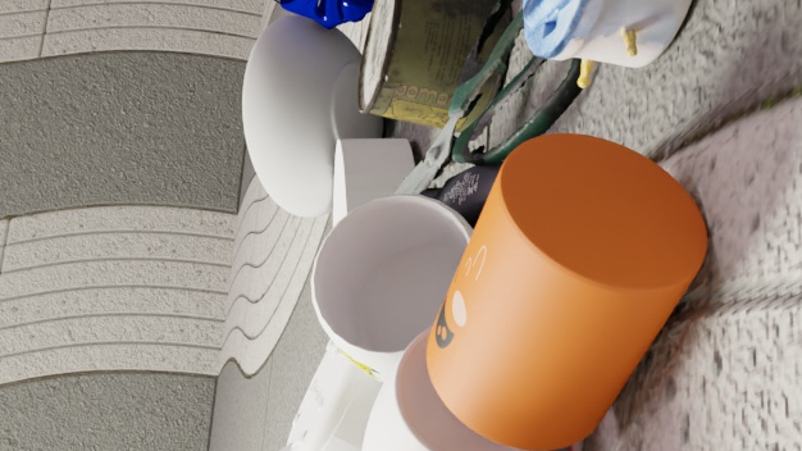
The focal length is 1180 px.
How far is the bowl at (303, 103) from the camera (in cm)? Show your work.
Edges: (305, 17), (305, 217)
Real size ≈ 17.5 cm
Size in the image = 217 − 17 = 200 px
Depth = focal length × real size ÷ size in the image = 1180 × 17.5 ÷ 200 = 103.2 cm
